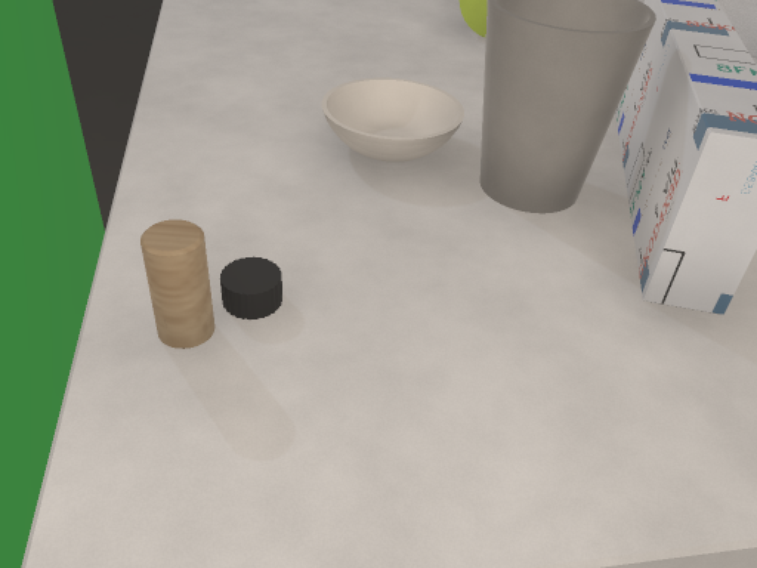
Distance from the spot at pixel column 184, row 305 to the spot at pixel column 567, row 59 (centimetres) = 20.0
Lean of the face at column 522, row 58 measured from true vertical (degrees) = 7
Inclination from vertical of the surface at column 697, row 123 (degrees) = 2
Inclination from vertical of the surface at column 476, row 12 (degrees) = 0
